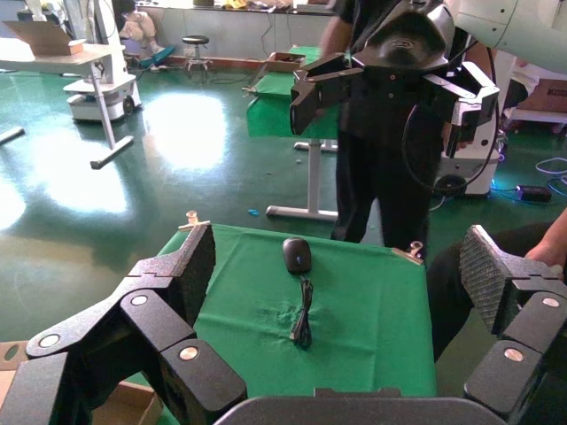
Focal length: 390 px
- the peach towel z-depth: no peach towel in view
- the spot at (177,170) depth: 2.74 m
